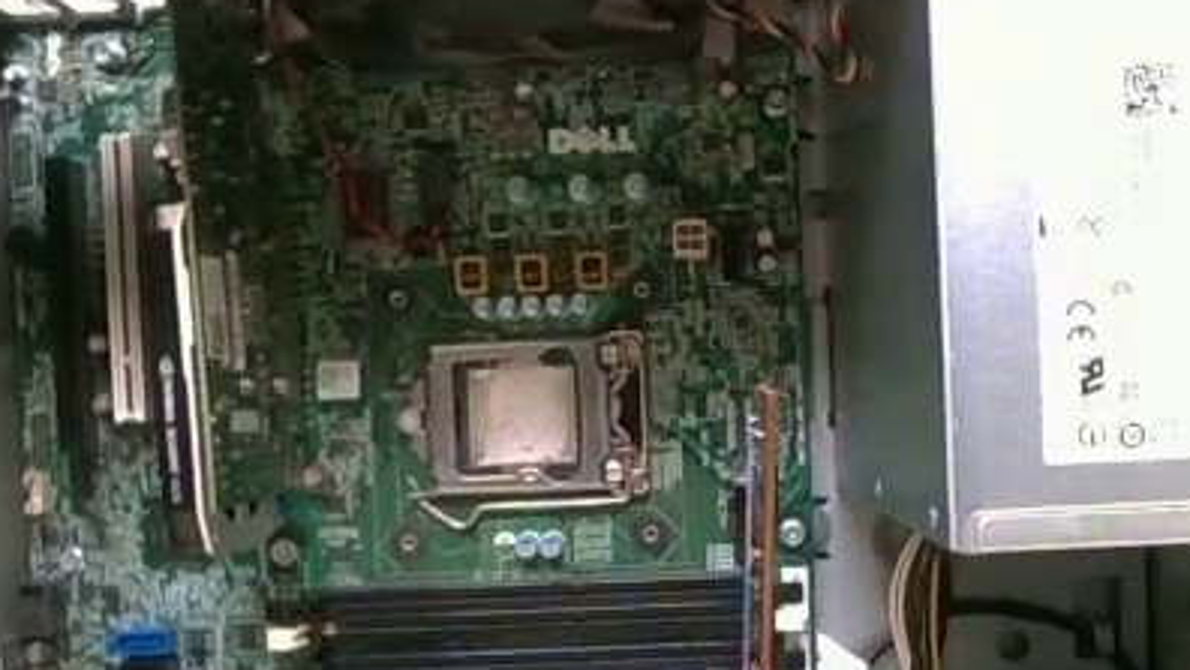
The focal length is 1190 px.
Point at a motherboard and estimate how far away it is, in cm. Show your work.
Location: (395, 356)
Edges: (22, 389), (806, 380)
Size in pixels = √((806 - 22)² + (389 - 380)²) = 784 px
Actual size ≈ 24.4 cm
Distance = focal length × actual size / size in pixels = 1190 × 24.4 / 784 = 37.0 cm
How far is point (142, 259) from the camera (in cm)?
35.5
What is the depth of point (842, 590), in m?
0.378
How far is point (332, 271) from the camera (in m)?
0.367
